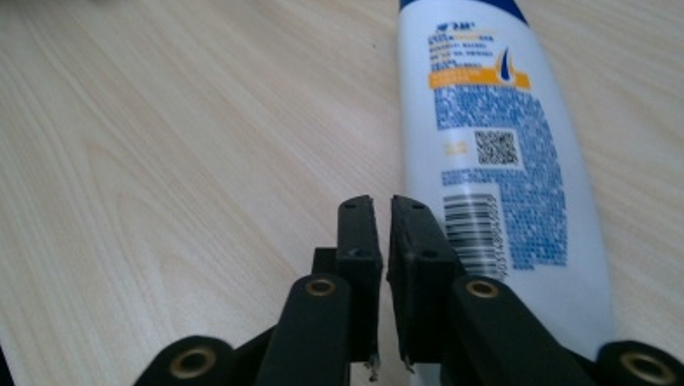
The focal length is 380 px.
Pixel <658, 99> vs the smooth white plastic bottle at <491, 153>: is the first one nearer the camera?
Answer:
no
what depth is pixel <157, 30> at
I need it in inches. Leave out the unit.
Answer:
9.1
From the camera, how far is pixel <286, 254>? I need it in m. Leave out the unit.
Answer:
0.150
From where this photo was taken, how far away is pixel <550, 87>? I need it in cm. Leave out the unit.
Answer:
13.4
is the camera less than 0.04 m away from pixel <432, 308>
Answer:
no
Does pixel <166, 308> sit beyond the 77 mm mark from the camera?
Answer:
yes
